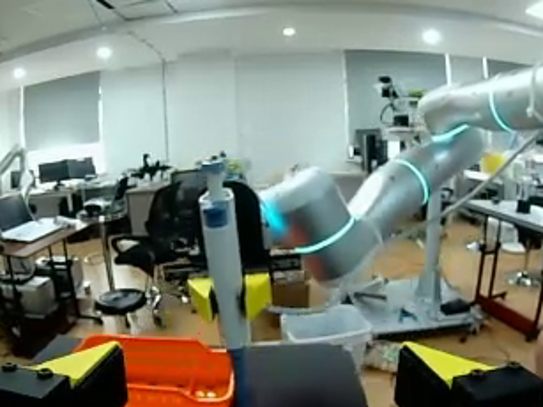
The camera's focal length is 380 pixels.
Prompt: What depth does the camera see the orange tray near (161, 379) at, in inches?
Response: 25.0 in

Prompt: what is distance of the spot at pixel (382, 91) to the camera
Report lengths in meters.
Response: 2.190 m

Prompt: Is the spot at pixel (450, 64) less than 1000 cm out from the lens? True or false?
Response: true

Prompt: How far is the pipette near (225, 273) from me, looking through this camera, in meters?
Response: 0.273 m

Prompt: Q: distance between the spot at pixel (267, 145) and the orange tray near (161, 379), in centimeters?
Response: 475.2 cm

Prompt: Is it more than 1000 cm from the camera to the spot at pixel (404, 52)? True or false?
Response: false

